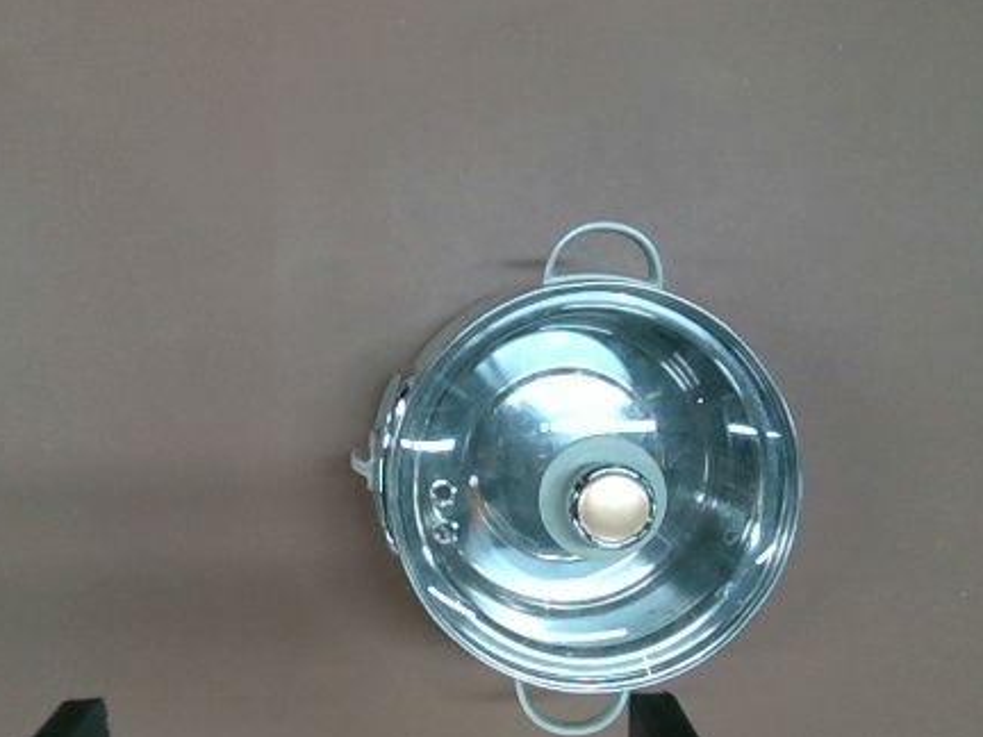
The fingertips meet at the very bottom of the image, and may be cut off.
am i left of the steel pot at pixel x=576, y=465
Yes
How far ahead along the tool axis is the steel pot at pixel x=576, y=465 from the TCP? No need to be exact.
31 centimetres
